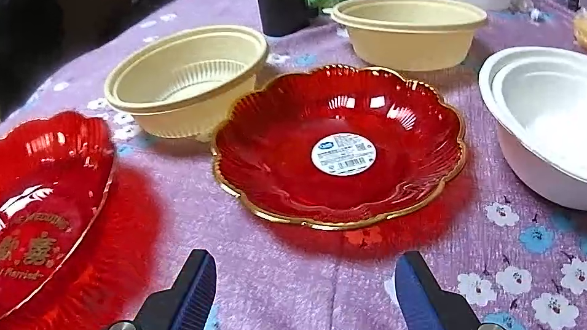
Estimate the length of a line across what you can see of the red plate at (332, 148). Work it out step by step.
Real size ≈ 15.7 cm
Edges: (213, 150), (463, 143)
Size in pixels = √((463 − 213)² + (150 − 143)²) = 250 px
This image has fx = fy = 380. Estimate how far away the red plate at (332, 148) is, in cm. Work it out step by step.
Depth = focal length × real size / size in pixels = 380 × 15.7 / 250 = 23.9 cm
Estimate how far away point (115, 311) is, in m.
0.180
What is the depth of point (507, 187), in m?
0.218
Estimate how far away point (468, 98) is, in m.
0.288
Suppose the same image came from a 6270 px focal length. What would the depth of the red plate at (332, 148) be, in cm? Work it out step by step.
Depth = focal length × real size / size in pixels = 6270 × 15.7 / 250 = 393.8 cm
